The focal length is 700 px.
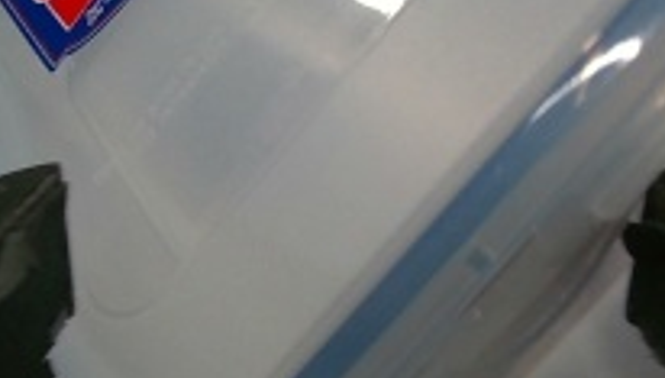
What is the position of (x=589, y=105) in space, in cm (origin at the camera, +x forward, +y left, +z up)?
(8.5, -3.0, 1.0)

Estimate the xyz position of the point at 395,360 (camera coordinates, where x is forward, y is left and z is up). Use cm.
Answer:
(8.8, -0.8, -2.1)

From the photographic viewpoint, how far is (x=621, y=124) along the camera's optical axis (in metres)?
0.090

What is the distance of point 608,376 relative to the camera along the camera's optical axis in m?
0.128

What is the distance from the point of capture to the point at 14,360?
0.076 meters

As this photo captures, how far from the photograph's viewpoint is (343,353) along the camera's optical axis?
85mm

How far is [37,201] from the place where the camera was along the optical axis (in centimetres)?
8.5

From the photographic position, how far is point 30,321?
0.080m

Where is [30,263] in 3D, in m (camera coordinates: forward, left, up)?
(0.080, 0.035, -0.009)

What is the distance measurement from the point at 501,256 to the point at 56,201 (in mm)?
57

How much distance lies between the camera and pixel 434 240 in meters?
0.084

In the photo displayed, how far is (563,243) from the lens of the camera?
0.312ft

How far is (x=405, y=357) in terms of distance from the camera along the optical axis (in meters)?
0.088
